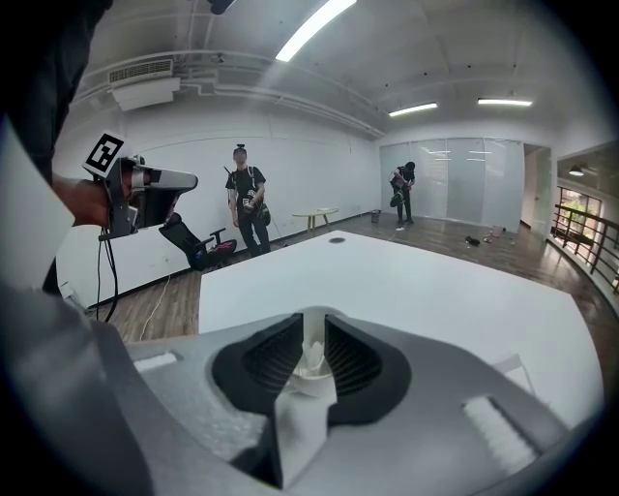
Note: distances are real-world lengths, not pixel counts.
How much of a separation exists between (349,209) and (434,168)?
8.592 ft

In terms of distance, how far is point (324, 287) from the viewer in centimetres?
30.2

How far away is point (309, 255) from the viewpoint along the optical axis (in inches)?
18.02

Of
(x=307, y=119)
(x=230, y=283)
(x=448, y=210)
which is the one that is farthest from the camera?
(x=448, y=210)

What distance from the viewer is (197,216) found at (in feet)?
6.174

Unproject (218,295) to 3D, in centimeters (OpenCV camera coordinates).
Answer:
(-22.4, 11.3, 29.6)

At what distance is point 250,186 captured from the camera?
5.159 feet

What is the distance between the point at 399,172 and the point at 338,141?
5.455 ft

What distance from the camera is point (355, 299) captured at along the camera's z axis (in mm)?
255

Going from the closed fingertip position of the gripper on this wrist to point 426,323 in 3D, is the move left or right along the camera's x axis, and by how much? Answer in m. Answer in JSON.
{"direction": "right", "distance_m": 0.174}

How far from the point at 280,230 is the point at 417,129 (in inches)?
176.42

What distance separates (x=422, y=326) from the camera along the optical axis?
0.173 meters

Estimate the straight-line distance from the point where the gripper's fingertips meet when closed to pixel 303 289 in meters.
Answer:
0.201

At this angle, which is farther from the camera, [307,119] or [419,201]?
[419,201]

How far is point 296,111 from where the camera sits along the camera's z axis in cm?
237.0

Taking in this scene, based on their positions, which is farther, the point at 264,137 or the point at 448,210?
the point at 448,210

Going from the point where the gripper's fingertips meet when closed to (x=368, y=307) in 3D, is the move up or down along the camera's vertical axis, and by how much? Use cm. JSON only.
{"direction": "down", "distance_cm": 5.0}

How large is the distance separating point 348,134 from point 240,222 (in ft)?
11.987

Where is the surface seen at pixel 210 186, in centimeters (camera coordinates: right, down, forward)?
(-160.1, -92.4, 189.2)

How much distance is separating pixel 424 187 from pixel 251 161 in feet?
13.968

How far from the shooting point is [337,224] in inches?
146.71

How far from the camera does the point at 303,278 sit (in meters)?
0.342

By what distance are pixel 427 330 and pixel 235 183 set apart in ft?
6.385

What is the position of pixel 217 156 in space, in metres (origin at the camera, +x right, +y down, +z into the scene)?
(-1.509, -1.394, 1.824)

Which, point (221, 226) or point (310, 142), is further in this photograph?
point (310, 142)

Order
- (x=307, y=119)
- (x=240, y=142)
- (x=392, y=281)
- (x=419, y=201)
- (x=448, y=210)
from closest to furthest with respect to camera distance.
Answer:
(x=392, y=281)
(x=240, y=142)
(x=307, y=119)
(x=448, y=210)
(x=419, y=201)

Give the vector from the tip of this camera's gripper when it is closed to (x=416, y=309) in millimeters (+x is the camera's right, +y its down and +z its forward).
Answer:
(174, 50, 99)
